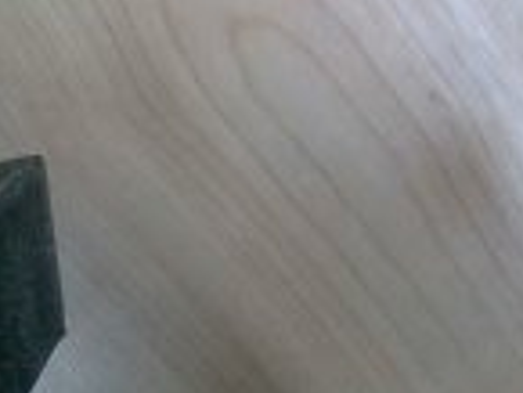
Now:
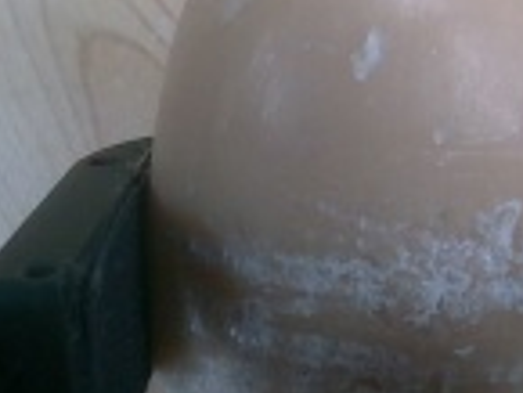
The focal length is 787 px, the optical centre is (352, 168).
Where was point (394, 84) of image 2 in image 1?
out of view
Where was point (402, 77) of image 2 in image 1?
out of view
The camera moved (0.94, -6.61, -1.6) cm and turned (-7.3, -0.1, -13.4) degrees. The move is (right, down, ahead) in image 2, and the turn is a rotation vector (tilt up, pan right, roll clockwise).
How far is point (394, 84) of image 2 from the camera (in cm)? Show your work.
In image 1: out of view, so can't triangulate
Depth ≈ 6.9 cm
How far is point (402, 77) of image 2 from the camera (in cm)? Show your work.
In image 1: out of view, so can't triangulate
Depth ≈ 6.9 cm
